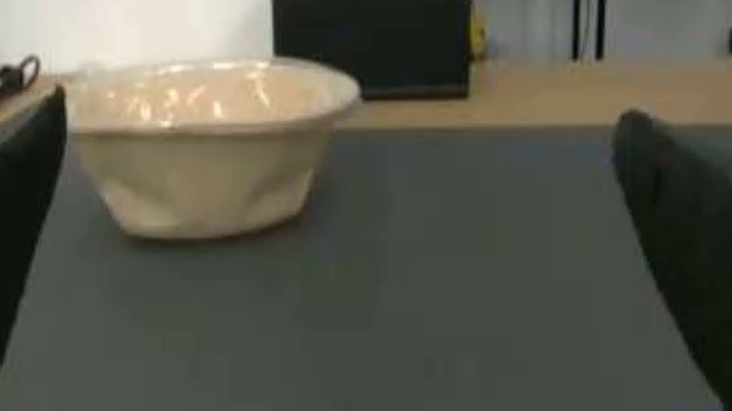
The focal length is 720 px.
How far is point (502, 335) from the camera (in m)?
0.369
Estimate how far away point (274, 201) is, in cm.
46.1
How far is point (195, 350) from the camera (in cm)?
37.2
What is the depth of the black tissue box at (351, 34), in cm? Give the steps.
Actual span ≈ 19.4 cm
Opposite edges: (274, 36), (469, 31)
Span in the image = √((469 − 274)² + (36 − 31)²) = 195 px
Distance from the camera = focal length × actual span ÷ span in the image = 720 × 19.4 ÷ 195 = 71.6 cm
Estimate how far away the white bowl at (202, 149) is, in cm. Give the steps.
Actual span ≈ 15.6 cm
Opposite edges: (79, 156), (325, 144)
Span in the image = √((325 − 79)² + (156 − 144)²) = 246 px
Distance from the camera = focal length × actual span ÷ span in the image = 720 × 15.6 ÷ 246 = 45.7 cm
